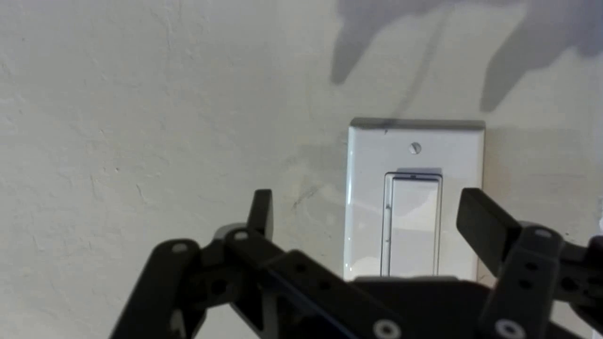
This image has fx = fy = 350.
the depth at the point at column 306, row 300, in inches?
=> 3.2 inches
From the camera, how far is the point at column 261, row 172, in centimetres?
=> 22.7 centimetres
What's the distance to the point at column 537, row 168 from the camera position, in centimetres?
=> 20.0 centimetres
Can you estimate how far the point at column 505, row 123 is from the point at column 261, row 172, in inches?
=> 5.9 inches
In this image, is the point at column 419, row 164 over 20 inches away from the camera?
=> No
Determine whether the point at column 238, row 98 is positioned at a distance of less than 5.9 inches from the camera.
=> No
